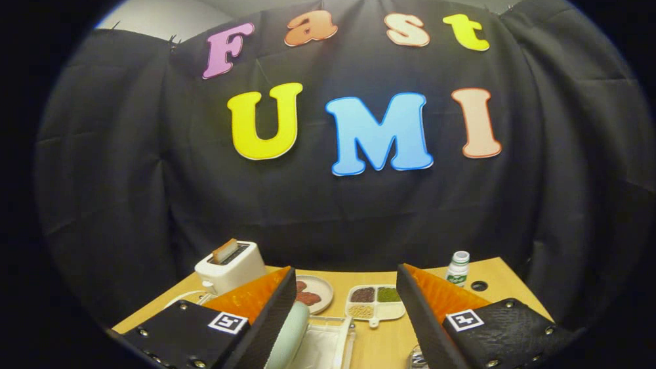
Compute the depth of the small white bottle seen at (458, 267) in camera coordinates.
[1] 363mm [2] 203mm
1
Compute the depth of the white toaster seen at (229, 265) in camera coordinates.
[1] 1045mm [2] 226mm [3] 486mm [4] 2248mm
3
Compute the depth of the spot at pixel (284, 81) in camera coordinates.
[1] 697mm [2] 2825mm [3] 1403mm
1
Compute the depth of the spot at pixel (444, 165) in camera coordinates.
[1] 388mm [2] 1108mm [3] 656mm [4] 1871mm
3
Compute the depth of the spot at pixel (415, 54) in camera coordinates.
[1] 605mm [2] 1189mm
1
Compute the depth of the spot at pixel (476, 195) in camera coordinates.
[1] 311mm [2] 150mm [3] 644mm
3
